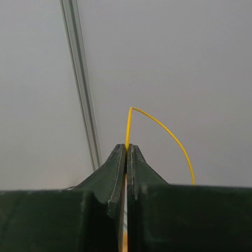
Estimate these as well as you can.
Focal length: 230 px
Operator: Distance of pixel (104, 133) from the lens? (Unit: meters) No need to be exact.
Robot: I'd say 0.68 meters.
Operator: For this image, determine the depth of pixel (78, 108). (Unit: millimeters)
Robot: It's 684 millimeters away.
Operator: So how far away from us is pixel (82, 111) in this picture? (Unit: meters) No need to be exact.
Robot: I'd say 0.69 meters.
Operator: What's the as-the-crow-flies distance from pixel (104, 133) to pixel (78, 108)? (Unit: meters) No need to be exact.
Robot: 0.11 meters or so.
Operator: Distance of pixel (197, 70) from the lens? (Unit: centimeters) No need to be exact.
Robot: Approximately 35 centimeters.
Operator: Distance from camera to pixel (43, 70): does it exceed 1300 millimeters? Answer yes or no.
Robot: no
